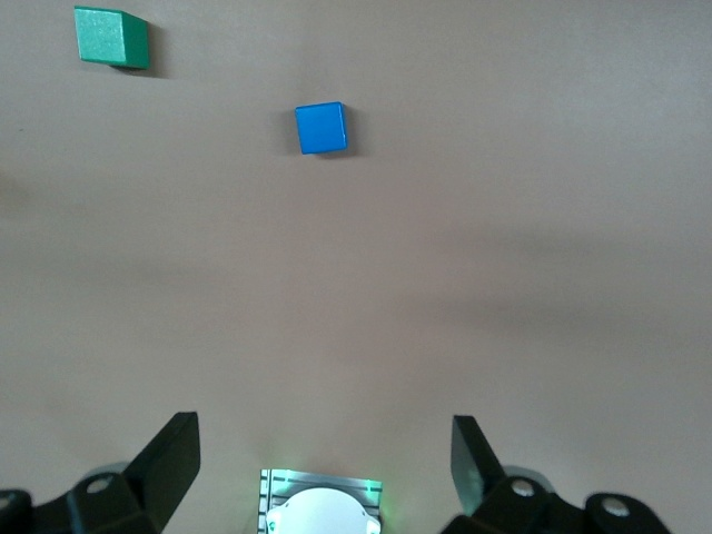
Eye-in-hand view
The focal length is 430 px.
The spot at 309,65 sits 483 millimetres from the camera.
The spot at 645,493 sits 676 millimetres from the camera.
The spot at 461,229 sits 542 millimetres from the camera.
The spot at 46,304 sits 582 millimetres from the camera.
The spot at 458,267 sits 559 millimetres from the camera.
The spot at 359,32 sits 472 millimetres from the camera.
